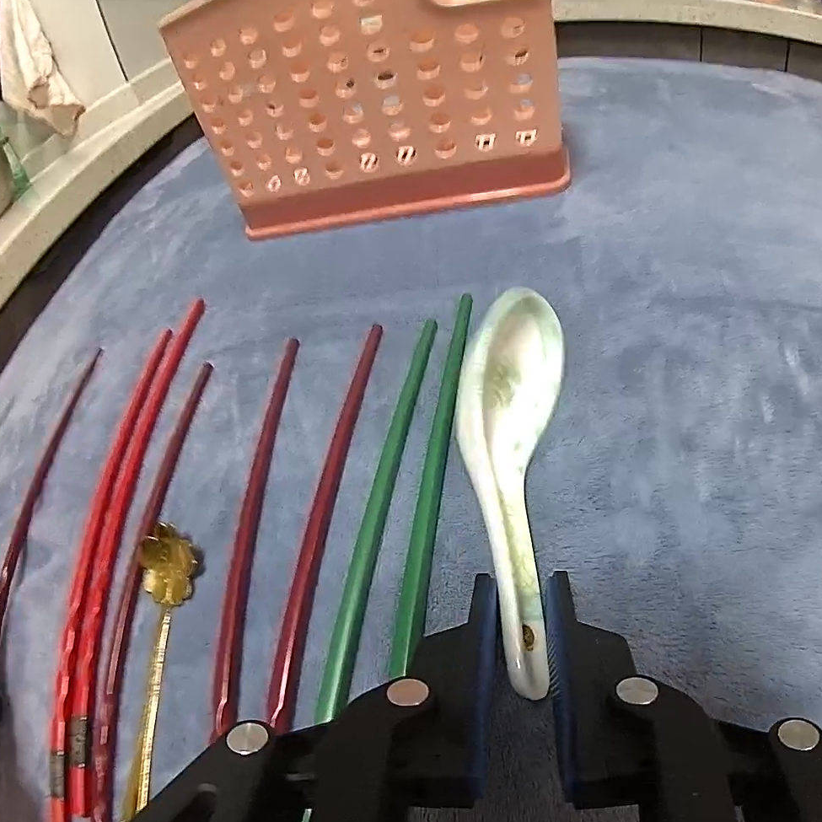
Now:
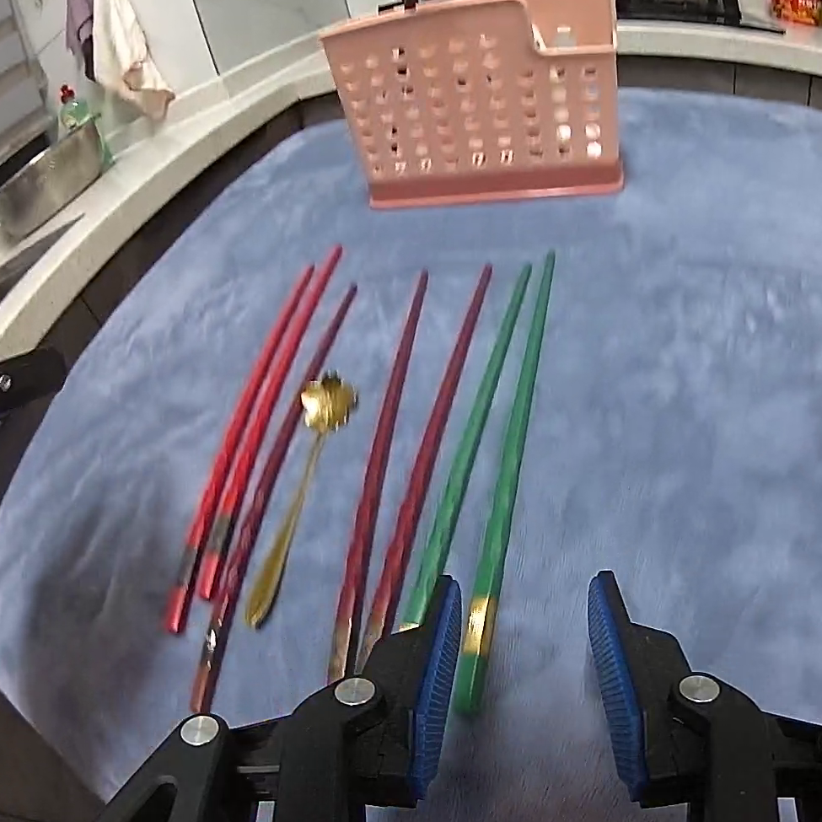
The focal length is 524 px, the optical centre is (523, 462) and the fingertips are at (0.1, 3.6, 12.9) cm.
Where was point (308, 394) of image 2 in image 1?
[145, 551]
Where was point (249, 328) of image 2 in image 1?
[101, 424]
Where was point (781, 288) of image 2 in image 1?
[805, 341]
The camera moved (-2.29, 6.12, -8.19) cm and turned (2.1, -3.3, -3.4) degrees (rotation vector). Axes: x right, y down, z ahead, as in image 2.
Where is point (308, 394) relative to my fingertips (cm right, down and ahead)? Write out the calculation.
Same point in image 1: (145, 551)
Lens distortion: too large to triangulate
Estimated depth ≈ 22.5 cm
Right of the camera ≈ -9.9 cm
Down from the camera ≈ -3.2 cm
From the fingertips = (right, down, depth) - fingertips = (-9.9, -3.2, 22.5) - (0.1, 3.6, 12.9) = (-10.0, -6.8, 9.6) cm
Would closing now pinch that exact spot? no
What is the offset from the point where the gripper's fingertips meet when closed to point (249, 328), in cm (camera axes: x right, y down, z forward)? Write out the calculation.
Same point in image 1: (101, 424)
Lens distortion: too large to triangulate
Estimated depth ≈ 28.6 cm
Right of the camera ≈ -17.1 cm
Down from the camera ≈ -8.4 cm
From the fingertips = (right, down, depth) - fingertips = (-17.1, -8.4, 28.6) - (0.1, 3.6, 12.9) = (-17.2, -12.0, 15.7) cm
Would closing now pinch that exact spot? no
